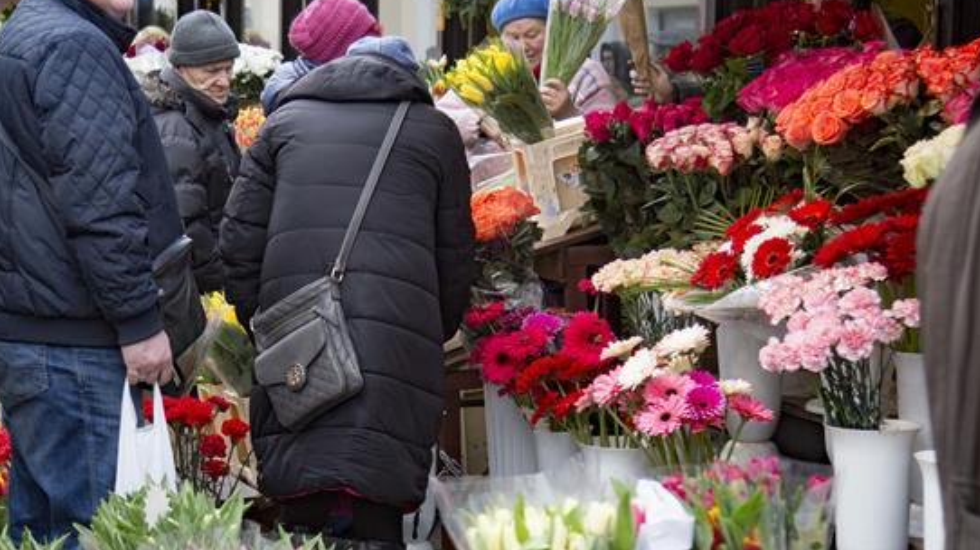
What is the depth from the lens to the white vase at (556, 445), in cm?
555.5
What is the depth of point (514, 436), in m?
5.969
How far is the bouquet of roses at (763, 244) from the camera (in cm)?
478.9
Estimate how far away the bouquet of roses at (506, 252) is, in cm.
618.4
